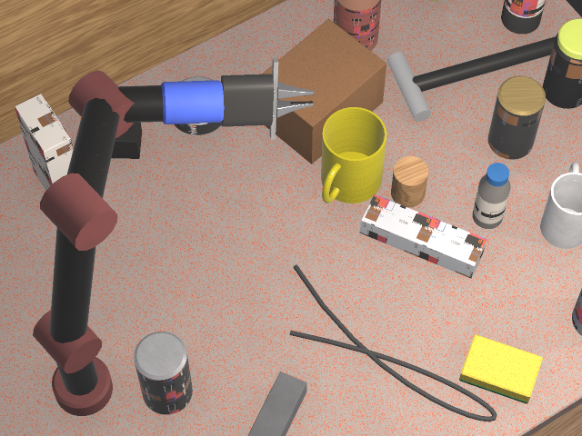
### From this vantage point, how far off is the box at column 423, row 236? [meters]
1.95m or so.

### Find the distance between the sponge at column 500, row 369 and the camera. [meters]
I'd estimate 1.86m.

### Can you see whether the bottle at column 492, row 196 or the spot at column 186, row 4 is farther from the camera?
Looks like the spot at column 186, row 4.

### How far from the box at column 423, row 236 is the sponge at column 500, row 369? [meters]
About 0.21m, straight-line.

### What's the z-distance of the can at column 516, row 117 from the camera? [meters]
That's 1.96m.

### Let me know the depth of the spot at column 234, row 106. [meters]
That's 1.73m.

